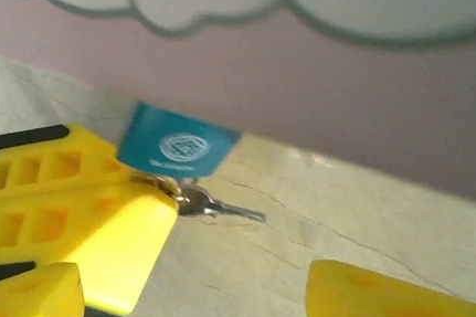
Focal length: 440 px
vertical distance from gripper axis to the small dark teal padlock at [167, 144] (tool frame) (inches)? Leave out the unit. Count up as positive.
1.0
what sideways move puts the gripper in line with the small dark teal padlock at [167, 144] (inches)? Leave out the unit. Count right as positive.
-0.2
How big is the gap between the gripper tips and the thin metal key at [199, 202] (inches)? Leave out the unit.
1.3
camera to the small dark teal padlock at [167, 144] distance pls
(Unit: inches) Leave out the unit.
3.7
